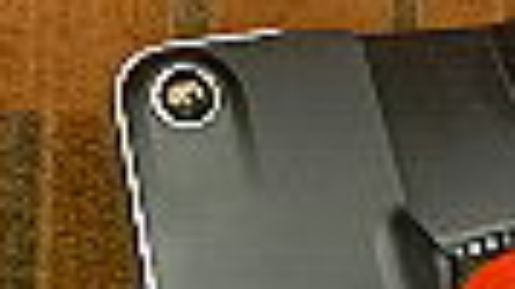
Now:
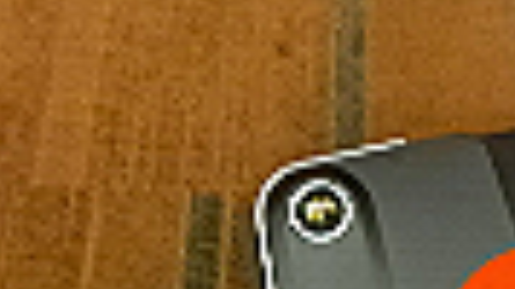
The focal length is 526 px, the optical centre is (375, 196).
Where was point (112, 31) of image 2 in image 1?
out of view
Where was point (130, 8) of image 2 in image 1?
out of view
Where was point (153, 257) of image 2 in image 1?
out of view
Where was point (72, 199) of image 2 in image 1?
out of view
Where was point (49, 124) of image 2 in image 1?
out of view
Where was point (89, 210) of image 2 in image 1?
out of view
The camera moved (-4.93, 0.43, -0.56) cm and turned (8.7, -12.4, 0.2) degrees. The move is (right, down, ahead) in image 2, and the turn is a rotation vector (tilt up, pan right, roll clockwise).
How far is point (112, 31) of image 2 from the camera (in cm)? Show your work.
In image 1: out of view, so can't triangulate
Depth ≈ 77.1 cm
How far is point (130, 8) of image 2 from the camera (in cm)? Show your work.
In image 1: out of view, so can't triangulate
Depth ≈ 78.4 cm
